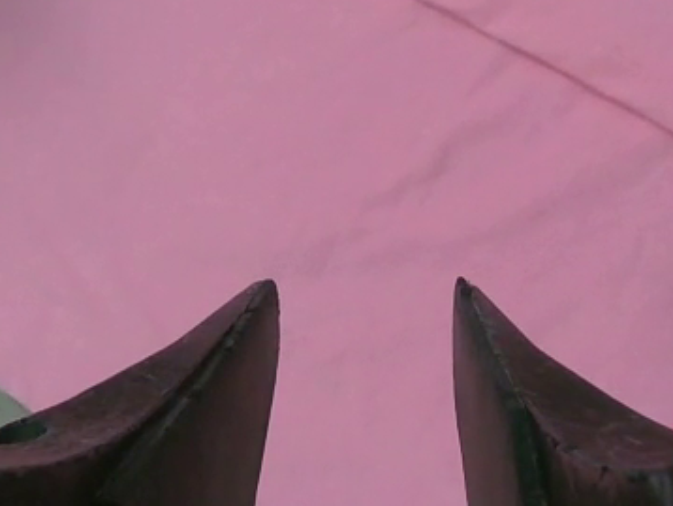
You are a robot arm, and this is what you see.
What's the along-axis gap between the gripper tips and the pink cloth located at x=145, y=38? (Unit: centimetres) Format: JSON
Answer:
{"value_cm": 23.2}
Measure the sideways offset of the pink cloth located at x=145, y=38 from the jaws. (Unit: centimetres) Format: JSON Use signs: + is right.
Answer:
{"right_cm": -12.4}
